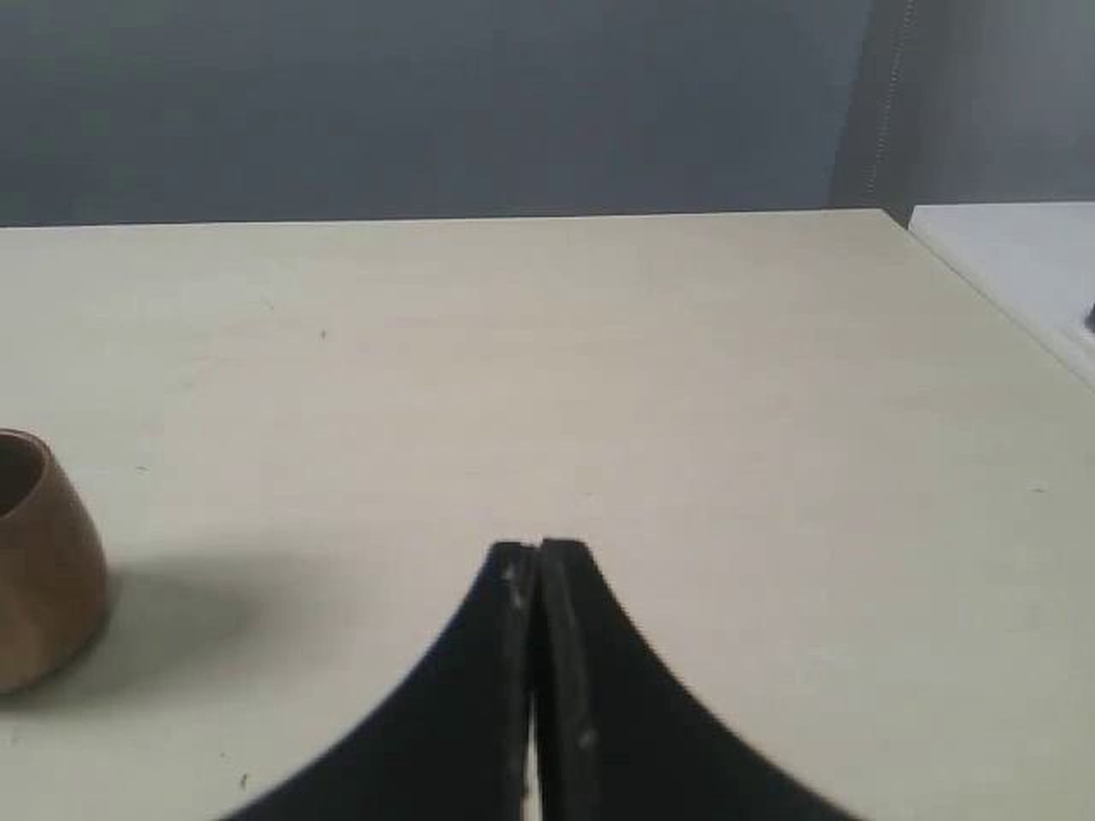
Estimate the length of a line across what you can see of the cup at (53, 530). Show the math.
True size ≈ 7.7 cm
Opposite edges: (53, 455), (53, 669)
Size in pixels = 669 − 455 = 214 px
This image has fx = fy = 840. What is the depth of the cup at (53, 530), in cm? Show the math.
Distance = focal length × true size / size in pixels = 840 × 7.7 / 214 = 30.2 cm
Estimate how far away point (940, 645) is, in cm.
33.5
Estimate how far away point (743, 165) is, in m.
0.963
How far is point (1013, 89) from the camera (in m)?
0.952
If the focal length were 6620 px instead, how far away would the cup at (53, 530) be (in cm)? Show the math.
Distance = focal length × true size / size in pixels = 6620 × 7.7 / 214 = 238.2 cm
